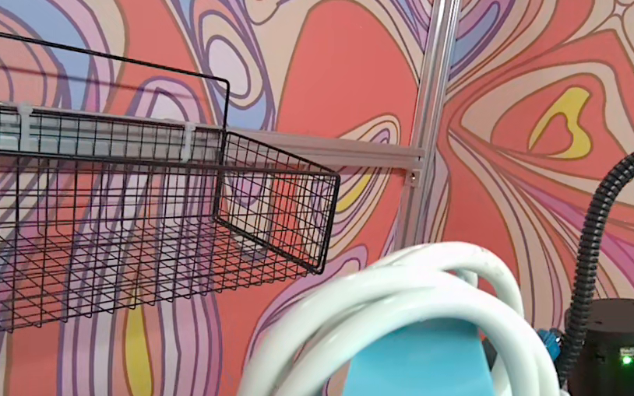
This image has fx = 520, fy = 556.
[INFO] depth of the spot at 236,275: 0.655m
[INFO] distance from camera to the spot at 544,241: 0.742m
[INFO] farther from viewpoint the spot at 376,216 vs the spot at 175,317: The spot at 376,216
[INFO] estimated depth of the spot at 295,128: 0.694m
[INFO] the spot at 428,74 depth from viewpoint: 0.855m
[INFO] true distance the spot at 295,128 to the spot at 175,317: 0.259m
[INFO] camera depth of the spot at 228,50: 0.605m
